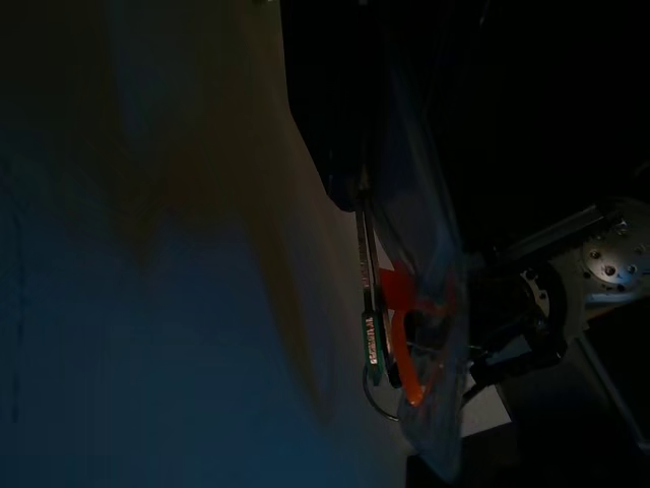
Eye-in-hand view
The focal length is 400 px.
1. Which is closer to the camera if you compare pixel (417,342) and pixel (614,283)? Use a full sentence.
Measured from the camera, the closer of pixel (417,342) and pixel (614,283) is pixel (417,342).
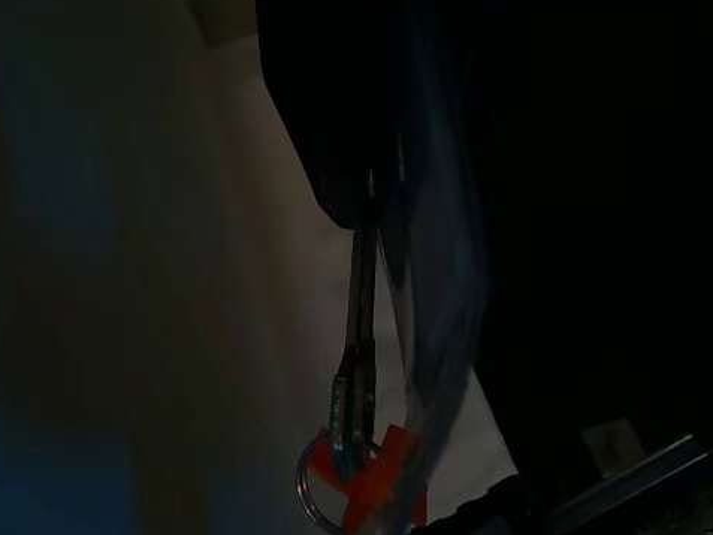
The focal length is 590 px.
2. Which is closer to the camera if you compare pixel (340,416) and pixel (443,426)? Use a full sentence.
Measured from the camera, the closer of pixel (340,416) and pixel (443,426) is pixel (443,426).
